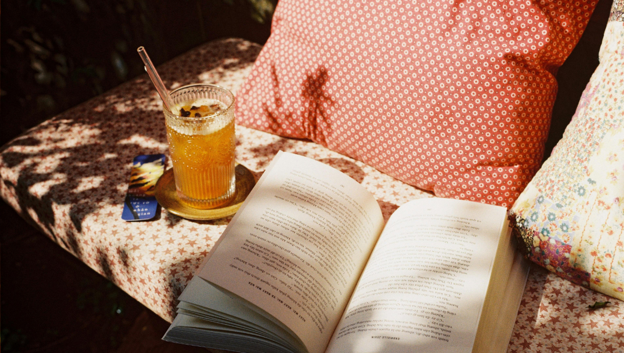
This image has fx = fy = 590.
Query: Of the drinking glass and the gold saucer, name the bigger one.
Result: drinking glass
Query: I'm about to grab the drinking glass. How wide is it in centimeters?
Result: 6.9
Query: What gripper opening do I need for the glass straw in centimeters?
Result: 0.9
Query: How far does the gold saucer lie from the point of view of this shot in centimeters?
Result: 65.0
